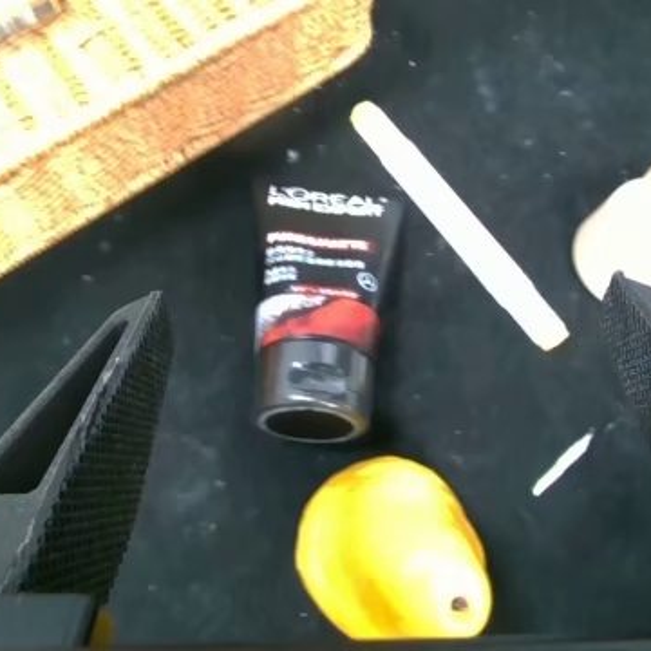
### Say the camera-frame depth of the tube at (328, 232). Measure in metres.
approximately 0.268 m

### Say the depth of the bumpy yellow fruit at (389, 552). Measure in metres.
approximately 0.189 m

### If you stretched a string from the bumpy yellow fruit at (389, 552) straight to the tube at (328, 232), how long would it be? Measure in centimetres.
approximately 14.2 cm

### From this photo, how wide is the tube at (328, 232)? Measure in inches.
approximately 2.0 in

